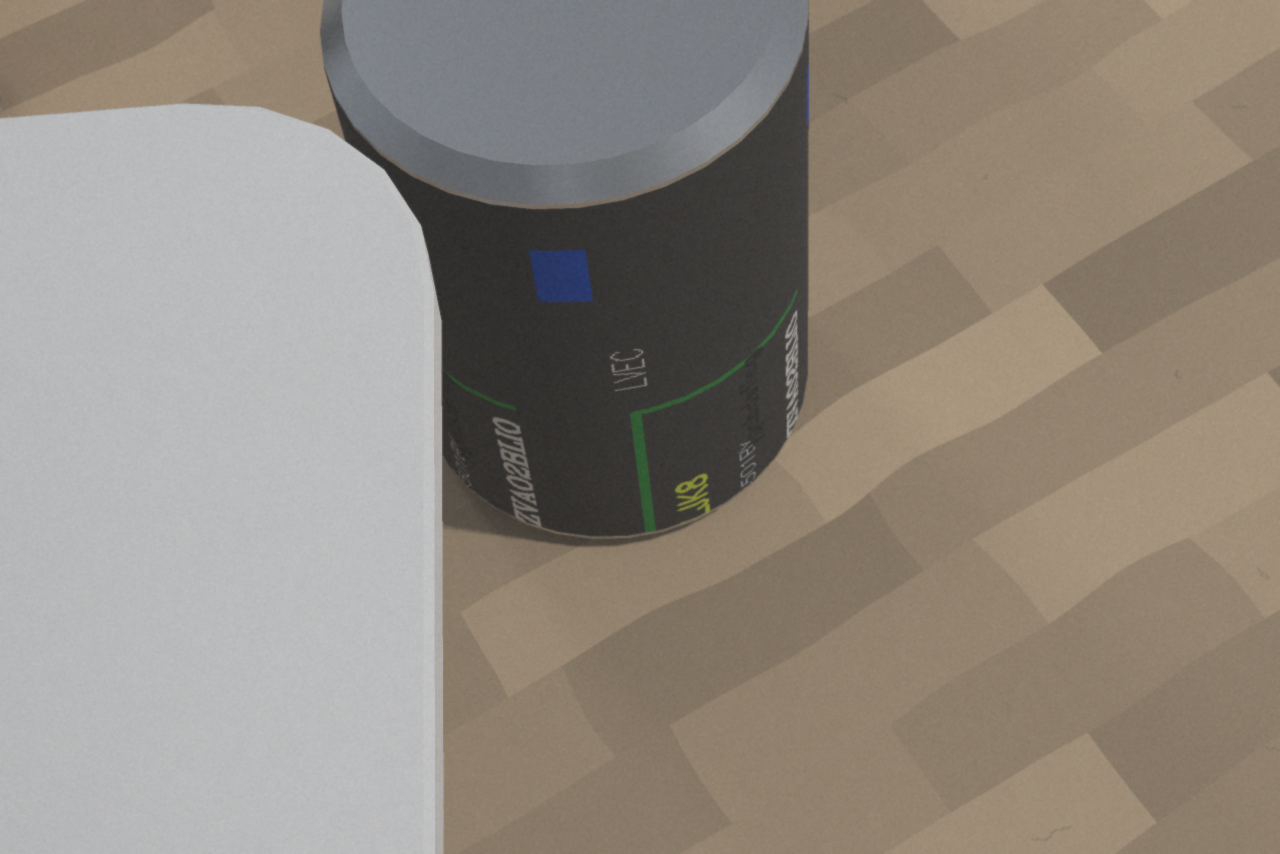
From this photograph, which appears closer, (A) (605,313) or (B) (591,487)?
(A) (605,313)

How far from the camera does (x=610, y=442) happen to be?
0.37 m

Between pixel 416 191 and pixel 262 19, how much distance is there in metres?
0.17

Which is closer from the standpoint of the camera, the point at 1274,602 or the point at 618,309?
the point at 618,309

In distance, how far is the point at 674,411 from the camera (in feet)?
1.20

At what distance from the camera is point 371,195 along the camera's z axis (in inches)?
10.03

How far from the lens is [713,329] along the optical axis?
13.80 inches

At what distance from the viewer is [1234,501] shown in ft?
1.31

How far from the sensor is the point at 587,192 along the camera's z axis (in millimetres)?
311

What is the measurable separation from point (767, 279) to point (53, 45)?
200mm

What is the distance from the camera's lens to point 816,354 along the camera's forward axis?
0.42 m

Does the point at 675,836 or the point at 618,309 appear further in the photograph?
the point at 675,836

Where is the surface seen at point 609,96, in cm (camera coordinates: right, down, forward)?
(-0.4, -4.8, 31.6)

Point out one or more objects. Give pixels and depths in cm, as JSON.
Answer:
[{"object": "can", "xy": [598, 238], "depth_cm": 31.9}]

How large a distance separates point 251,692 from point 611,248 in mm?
117

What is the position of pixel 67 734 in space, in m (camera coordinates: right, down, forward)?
(-0.058, 0.031, 0.222)

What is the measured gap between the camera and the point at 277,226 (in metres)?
0.25

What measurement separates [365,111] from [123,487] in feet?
0.33
